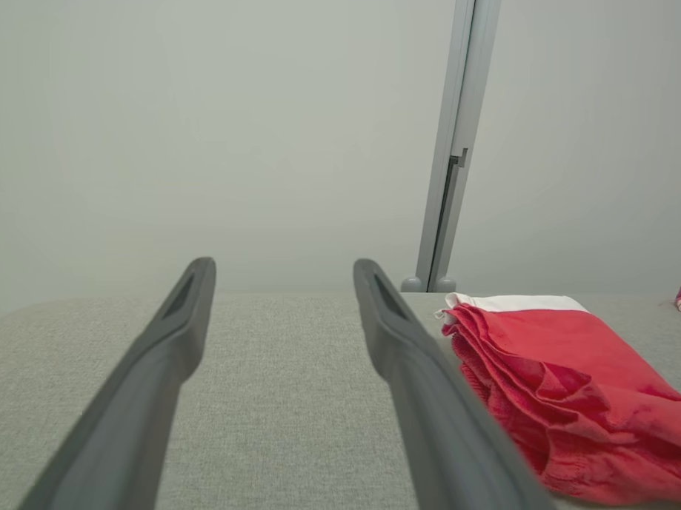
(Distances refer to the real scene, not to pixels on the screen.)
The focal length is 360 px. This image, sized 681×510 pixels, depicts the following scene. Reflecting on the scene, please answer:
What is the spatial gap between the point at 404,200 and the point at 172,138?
0.450 meters

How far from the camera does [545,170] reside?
72.2 centimetres

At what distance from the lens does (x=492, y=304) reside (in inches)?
13.15

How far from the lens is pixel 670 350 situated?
15.14 inches

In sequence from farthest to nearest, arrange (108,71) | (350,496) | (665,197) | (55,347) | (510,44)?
(665,197) → (510,44) → (108,71) → (55,347) → (350,496)

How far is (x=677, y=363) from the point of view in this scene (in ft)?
1.196

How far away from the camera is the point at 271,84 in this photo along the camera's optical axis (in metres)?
0.604

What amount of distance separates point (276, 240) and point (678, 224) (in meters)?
0.818

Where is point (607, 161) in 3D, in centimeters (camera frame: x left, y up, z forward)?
(-49.6, 17.6, 72.7)

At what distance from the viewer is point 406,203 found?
720mm

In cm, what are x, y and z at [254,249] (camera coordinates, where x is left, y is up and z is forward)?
(17.5, 1.2, 72.8)

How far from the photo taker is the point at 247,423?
0.868ft

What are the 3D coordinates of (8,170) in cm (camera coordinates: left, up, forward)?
(63.5, 16.2, 60.9)

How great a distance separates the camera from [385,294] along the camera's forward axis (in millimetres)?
94

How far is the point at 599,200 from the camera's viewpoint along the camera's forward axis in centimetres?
76.0

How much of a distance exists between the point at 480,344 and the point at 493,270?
56.7 centimetres

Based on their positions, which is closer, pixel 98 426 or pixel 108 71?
pixel 98 426

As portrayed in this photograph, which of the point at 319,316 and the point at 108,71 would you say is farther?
the point at 108,71

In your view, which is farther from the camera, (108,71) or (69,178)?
(69,178)

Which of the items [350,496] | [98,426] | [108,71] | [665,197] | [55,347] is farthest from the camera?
[665,197]

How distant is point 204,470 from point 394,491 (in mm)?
121

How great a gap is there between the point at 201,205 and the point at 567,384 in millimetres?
627

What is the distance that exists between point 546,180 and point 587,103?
145mm
